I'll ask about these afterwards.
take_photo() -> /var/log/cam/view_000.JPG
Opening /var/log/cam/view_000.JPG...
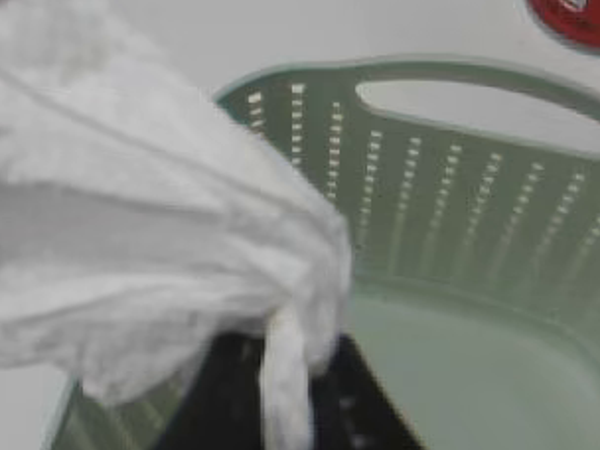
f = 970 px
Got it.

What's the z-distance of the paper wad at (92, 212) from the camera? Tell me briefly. Around 10.2 centimetres.
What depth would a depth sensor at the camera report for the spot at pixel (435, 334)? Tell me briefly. About 29.2 centimetres from the camera.
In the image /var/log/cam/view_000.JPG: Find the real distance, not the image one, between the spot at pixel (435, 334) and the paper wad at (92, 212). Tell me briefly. I'd say 20.2 centimetres.
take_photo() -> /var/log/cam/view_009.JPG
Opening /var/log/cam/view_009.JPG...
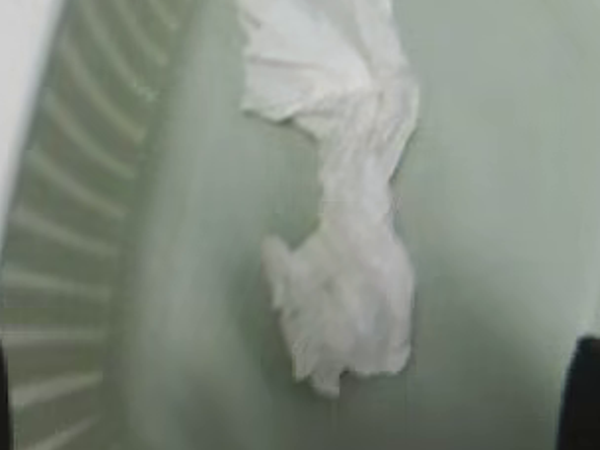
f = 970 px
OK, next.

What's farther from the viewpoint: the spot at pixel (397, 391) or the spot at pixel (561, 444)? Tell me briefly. Farther: the spot at pixel (397, 391)
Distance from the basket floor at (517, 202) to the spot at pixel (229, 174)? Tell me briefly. Straight line: 7.8 centimetres.
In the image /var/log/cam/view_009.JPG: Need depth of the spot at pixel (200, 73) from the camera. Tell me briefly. 26.2 centimetres, roughly.
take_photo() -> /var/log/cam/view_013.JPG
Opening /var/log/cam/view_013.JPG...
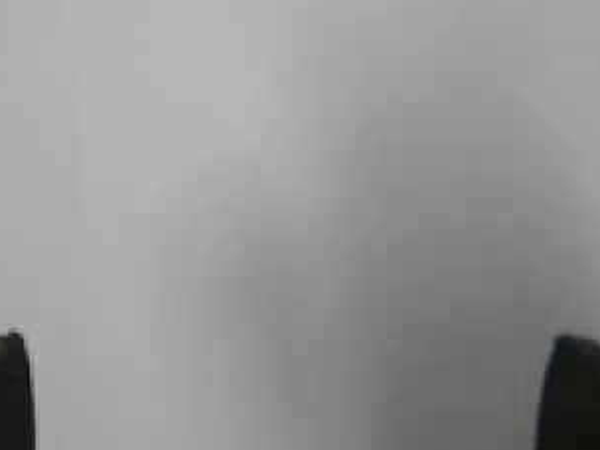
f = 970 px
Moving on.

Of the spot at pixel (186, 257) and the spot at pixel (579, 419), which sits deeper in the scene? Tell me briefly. The spot at pixel (186, 257), by depth.
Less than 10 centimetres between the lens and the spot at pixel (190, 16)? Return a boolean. False
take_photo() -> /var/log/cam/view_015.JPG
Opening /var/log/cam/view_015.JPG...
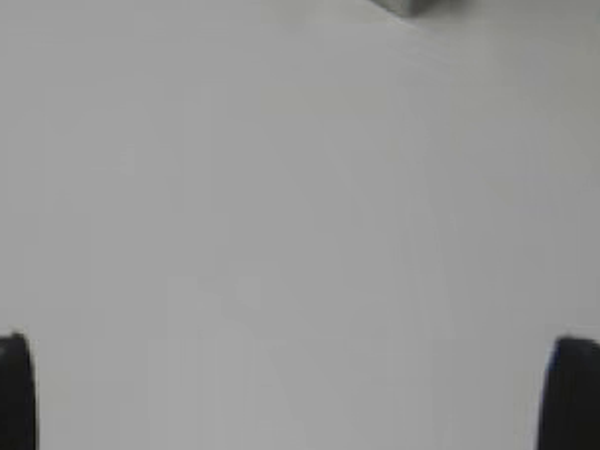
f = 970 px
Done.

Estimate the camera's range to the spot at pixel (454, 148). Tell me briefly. Estimated at 46.4 centimetres.
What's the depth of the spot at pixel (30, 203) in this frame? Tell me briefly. It's roughly 45.0 centimetres from the lens.
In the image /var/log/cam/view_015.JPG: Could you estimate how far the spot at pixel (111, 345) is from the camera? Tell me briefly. Looks like 40.8 centimetres.
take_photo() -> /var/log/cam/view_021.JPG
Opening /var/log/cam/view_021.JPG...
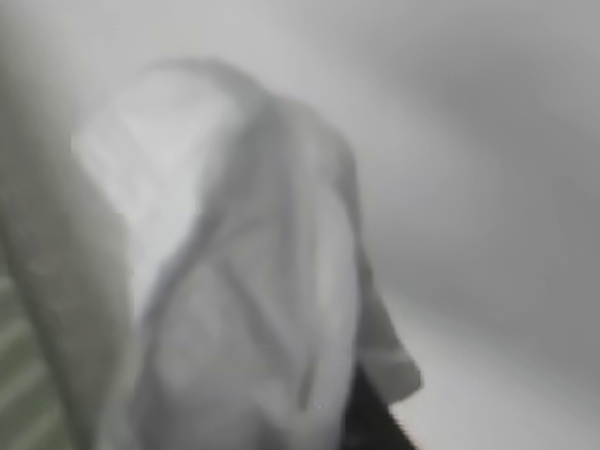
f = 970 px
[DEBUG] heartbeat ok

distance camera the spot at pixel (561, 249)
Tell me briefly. 25.5 centimetres.
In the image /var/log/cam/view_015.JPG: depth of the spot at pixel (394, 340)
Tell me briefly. 40.7 centimetres.
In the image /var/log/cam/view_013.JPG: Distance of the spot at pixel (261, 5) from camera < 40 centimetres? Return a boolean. True
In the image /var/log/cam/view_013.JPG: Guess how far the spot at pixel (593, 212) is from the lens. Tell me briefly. About 30.6 centimetres from the camera.
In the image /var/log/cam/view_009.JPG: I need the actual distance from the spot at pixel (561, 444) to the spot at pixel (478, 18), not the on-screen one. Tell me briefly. Roughly 17.0 centimetres.
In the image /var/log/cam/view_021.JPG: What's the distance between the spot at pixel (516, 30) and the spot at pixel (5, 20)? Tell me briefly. It's about 13.6 centimetres.
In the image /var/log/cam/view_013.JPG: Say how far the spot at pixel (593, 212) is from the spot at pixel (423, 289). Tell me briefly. About 5.7 centimetres.
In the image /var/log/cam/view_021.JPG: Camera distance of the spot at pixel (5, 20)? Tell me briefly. About 25.8 centimetres.
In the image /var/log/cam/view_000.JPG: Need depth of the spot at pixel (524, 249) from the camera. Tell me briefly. 27.2 centimetres or so.
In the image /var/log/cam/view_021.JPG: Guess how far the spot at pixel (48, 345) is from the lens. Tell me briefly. That's 26.1 centimetres.
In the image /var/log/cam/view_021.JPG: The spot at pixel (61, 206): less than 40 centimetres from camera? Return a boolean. True
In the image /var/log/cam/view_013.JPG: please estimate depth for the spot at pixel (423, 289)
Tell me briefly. It's 30.8 centimetres away.
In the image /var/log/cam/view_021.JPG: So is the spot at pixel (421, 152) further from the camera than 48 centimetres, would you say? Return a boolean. False
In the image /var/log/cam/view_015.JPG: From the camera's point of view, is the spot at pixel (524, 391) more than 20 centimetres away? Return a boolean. True
